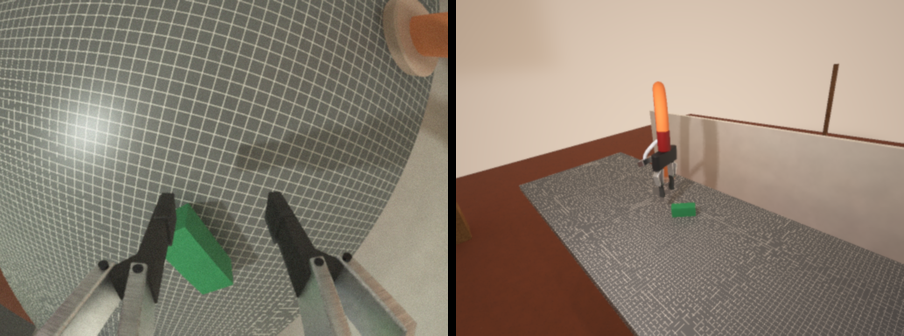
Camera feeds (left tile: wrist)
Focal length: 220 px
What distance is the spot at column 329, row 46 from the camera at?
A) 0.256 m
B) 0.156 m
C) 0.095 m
B
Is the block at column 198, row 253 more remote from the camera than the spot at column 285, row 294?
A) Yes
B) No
B
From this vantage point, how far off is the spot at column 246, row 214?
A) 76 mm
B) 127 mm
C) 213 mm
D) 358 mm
C
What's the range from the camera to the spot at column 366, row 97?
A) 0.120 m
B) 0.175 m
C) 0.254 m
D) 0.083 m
B
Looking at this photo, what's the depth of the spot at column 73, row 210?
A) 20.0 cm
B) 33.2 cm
A
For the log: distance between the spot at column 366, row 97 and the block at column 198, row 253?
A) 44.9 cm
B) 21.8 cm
B
